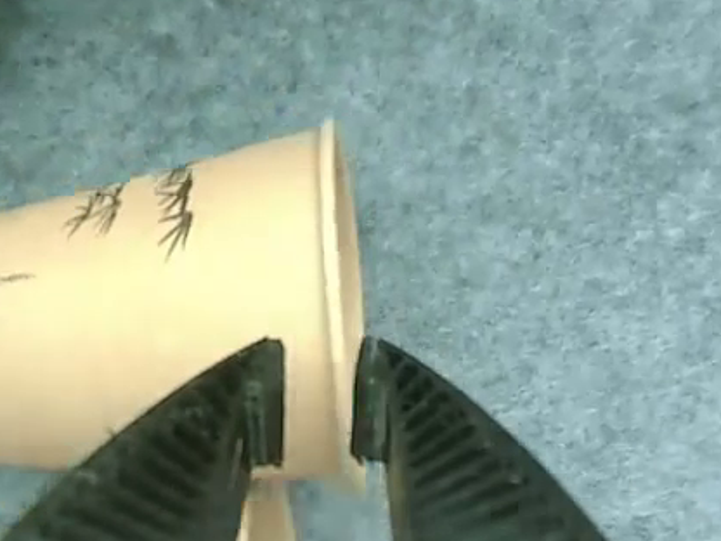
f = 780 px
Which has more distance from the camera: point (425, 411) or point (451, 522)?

Point (425, 411) lies farther out.

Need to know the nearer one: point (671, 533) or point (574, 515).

It's point (574, 515).

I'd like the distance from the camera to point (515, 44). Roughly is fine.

Approximately 19 centimetres.

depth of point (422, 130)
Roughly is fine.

About 20 centimetres from the camera.

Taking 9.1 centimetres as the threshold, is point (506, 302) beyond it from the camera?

Yes.

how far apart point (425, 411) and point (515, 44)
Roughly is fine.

About 11 centimetres, straight-line.

